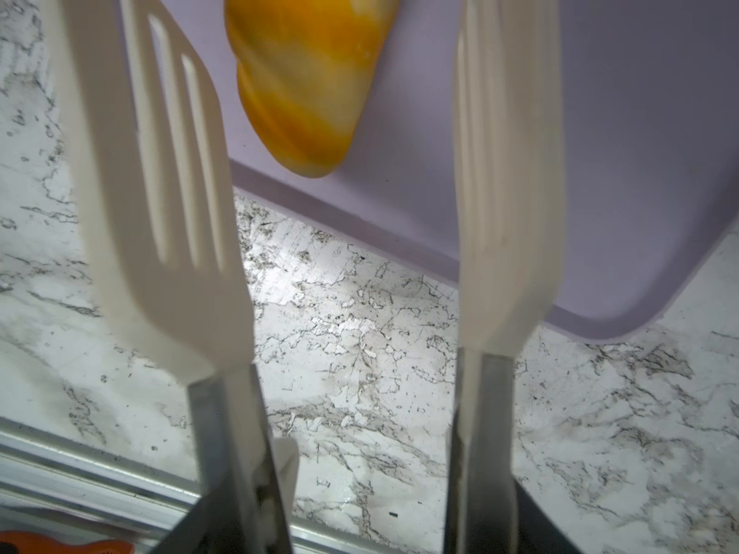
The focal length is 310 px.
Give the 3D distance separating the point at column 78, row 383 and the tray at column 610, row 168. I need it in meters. That's roughly 0.291 m.
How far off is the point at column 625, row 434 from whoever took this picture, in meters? The point at column 625, row 434 sits about 0.211 m away.
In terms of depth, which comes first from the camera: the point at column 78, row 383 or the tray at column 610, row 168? The tray at column 610, row 168 is closer to the camera.
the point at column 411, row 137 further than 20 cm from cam No.
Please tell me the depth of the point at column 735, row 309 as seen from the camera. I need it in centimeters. It's 18.0 cm away.
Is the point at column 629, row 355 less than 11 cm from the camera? No.
